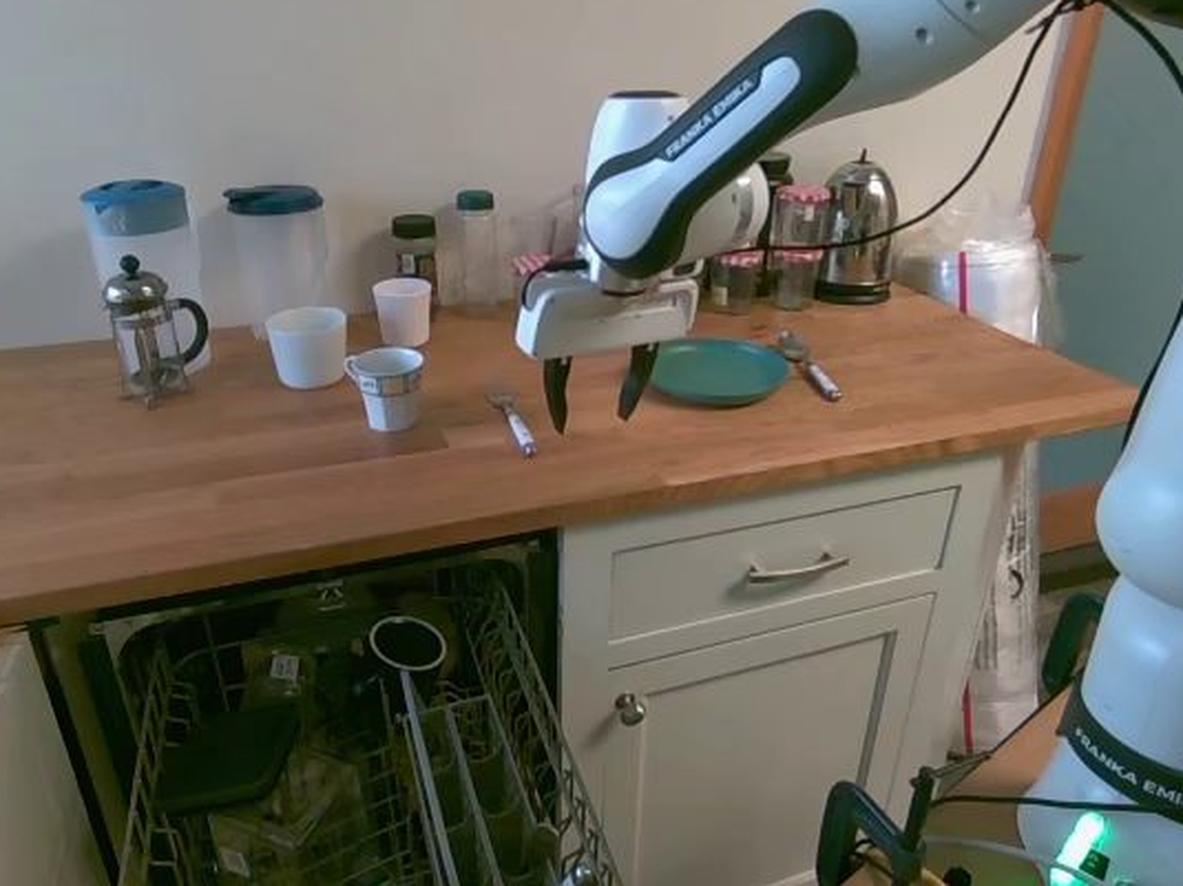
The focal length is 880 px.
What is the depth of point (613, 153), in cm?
78.5
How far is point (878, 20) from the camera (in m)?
0.57
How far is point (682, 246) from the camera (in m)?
0.70
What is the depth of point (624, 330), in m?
0.90
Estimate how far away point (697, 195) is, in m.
0.65
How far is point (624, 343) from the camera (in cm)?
90.6
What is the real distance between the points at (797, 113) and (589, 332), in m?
0.33
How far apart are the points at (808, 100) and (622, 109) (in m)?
0.22
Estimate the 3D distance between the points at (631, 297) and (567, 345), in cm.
7.9
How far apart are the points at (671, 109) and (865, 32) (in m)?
0.22
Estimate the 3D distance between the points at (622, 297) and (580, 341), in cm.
6.1
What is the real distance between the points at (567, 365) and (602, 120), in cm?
24.2
